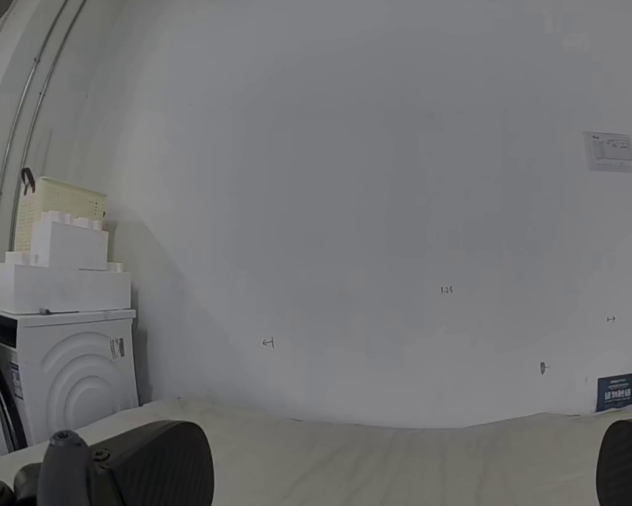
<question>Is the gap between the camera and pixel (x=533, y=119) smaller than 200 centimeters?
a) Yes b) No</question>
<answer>a</answer>
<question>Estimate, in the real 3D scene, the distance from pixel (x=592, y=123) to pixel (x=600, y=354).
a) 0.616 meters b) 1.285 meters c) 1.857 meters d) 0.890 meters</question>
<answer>d</answer>
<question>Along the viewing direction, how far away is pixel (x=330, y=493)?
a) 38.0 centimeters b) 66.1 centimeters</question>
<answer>b</answer>
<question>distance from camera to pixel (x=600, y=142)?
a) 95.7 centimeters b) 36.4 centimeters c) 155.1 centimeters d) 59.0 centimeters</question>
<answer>a</answer>
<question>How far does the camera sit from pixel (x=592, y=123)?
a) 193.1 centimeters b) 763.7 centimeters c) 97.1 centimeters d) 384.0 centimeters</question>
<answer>c</answer>
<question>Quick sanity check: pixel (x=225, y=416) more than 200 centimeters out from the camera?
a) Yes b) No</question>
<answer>b</answer>
